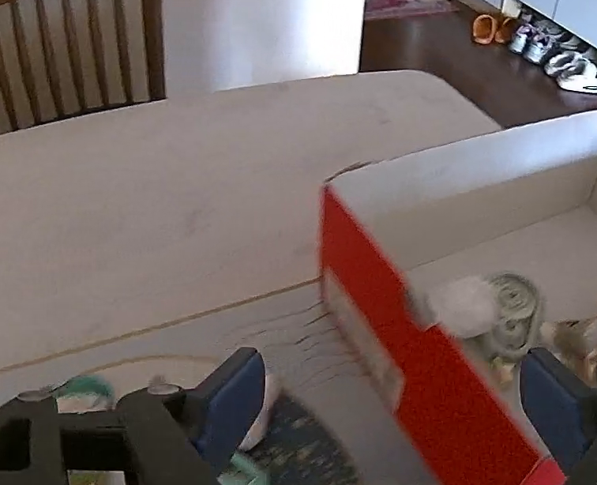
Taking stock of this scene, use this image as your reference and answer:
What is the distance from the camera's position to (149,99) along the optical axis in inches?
48.86

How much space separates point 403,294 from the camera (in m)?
0.302

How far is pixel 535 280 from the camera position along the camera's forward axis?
0.440m

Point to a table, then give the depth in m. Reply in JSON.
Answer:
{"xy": [45, 204], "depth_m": 0.504}

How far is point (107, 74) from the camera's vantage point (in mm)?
1189

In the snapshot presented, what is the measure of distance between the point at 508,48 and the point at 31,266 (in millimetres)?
2487

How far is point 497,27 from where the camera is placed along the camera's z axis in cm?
246.0

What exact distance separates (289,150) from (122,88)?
79.2 centimetres

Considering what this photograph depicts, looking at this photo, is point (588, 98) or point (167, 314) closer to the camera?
point (167, 314)

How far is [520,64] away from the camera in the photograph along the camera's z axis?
2358 mm

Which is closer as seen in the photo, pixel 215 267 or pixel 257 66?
pixel 215 267

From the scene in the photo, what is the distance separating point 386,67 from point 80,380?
7.042 feet

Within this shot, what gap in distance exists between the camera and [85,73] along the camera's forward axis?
1.167 m

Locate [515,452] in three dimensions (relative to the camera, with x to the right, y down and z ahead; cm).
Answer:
(9.3, 9.4, 23.7)

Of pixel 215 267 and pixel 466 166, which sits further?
pixel 215 267

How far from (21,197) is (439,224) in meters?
0.375

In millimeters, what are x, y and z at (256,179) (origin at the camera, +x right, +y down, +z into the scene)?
(-39, -56, 535)

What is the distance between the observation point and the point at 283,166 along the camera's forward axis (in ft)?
1.800
